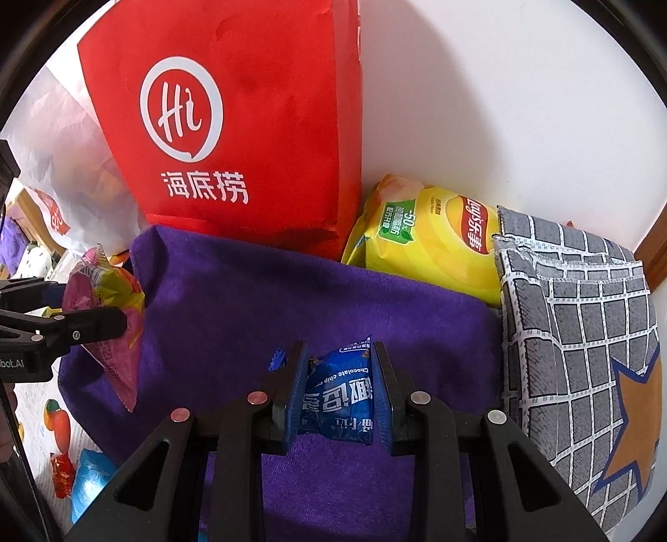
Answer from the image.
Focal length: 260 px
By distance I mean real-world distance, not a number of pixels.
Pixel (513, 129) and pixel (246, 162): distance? The distance separating pixel (513, 129) and pixel (246, 162) is roughly 23.6cm.
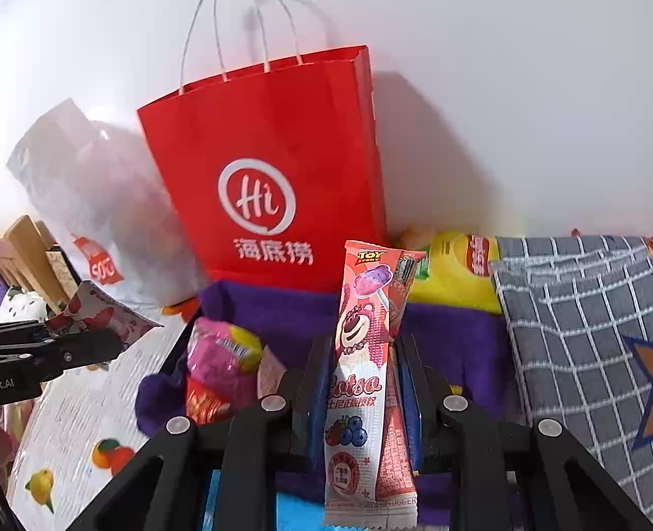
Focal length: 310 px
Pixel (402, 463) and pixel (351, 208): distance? The distance separating pixel (402, 463) and pixel (351, 208) is roughly 21.7cm.
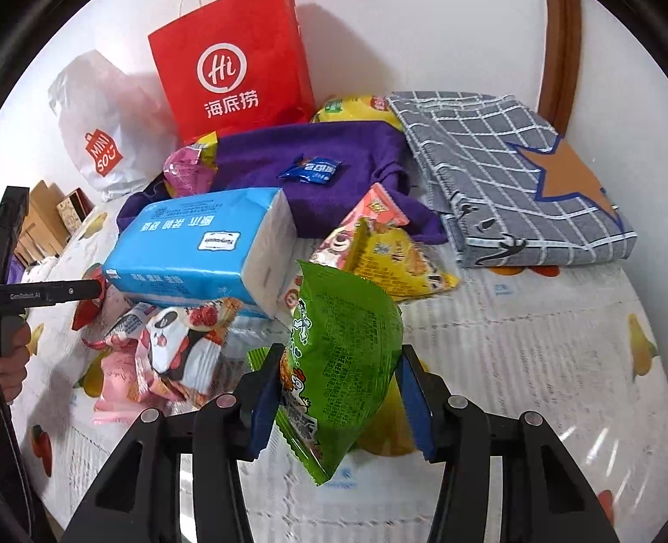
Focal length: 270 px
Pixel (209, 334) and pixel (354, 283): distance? The distance separating pixel (209, 334) and pixel (354, 283) is roughly 8.6cm.
